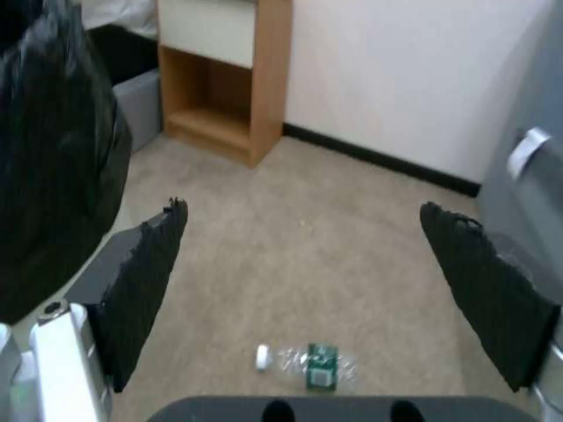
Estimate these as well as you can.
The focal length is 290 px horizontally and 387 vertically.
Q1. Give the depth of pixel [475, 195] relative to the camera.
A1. It's about 112.8 cm away.

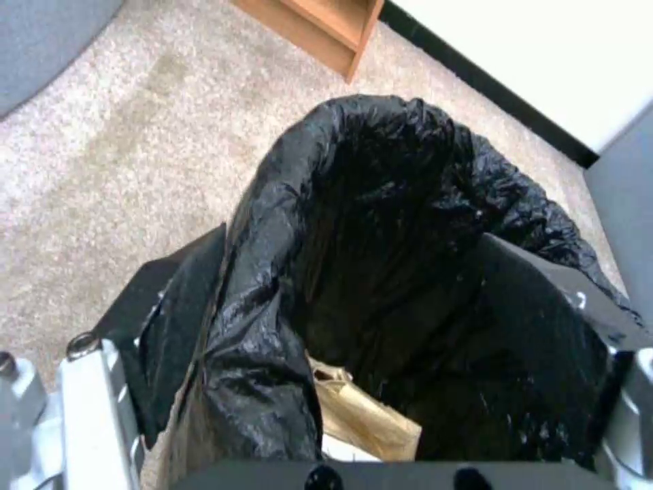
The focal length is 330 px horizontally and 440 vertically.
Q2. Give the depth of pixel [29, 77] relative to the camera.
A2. It's about 39.6 cm away.

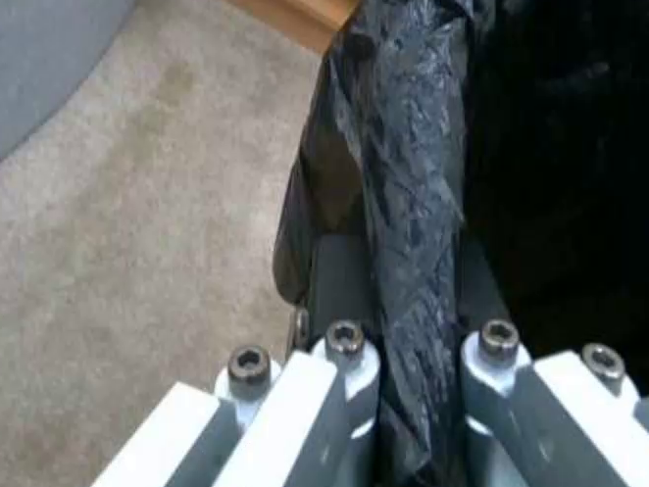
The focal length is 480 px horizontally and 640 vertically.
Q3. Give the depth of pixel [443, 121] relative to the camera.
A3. It's about 10.7 cm away.

